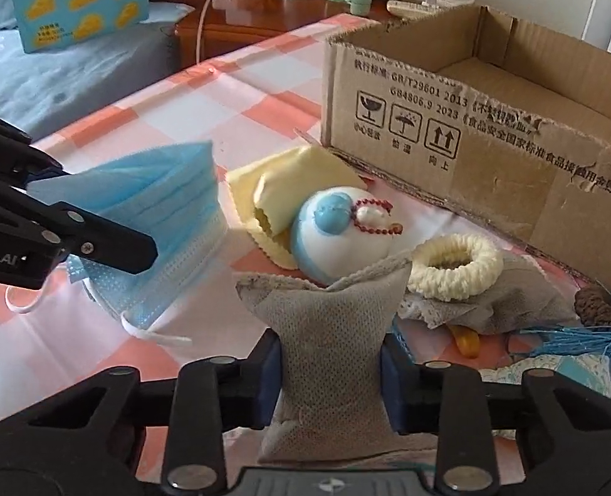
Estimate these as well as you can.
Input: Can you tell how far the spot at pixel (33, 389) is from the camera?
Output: 18 centimeters.
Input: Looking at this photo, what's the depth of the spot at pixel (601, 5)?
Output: That's 77 centimeters.
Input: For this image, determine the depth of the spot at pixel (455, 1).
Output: It's 77 centimeters away.
